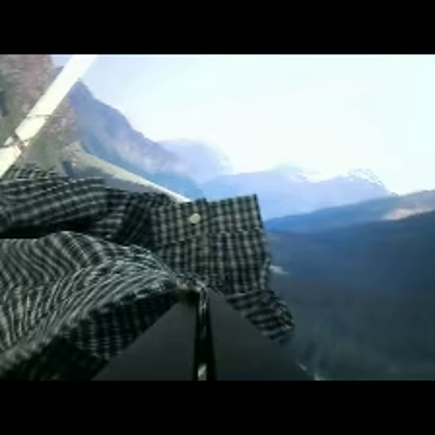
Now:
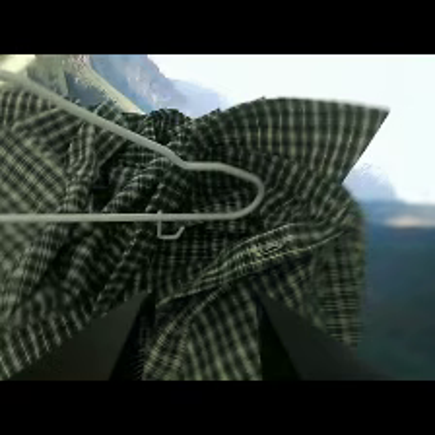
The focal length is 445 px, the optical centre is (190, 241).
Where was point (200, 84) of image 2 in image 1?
[185, 139]
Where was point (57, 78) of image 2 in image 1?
[57, 167]
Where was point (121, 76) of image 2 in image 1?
[113, 151]
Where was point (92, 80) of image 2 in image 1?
[88, 161]
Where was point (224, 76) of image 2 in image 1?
[204, 127]
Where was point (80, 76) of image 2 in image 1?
[77, 160]
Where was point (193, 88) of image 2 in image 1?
[179, 144]
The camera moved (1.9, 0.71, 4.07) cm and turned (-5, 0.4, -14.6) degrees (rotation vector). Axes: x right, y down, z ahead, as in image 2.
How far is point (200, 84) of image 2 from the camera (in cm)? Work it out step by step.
In image 1: (185, 139)
Lens distortion: small
With the camera's turn undone = (185, 139) rotated by (5, -0.4, 14.6) degrees = (213, 99)
Shift in y = 99 - 84 = 15 px
Pixels from centre = 99 - 241 = -142 px
Depth = (focal length * move down - pixels from centre * move ahead) / shift = (445 * 0.71 - (-142) * 4.07) / 15 = (315.95 - (-577.94)) / 15 = 893.89 / 15 = 59.6 cm
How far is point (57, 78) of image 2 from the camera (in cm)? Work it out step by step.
In image 1: (57, 167)
Lens distortion: small
With the camera's turn undone = (57, 167) rotated by (5, -0.4, 14.6) degrees = (79, 94)
Shift in x = 79 - 57 = 22 px
Pixels from centre = 79 - 190 = -111 px
Depth = (focal length * move right - pixels from centre * move ahead) / shift = (445 * 1.9 - (-111) * 4.07) / 22 = (845.5 - (-451.77)) / 22 = 1297.27 / 22 = 59.0 cm
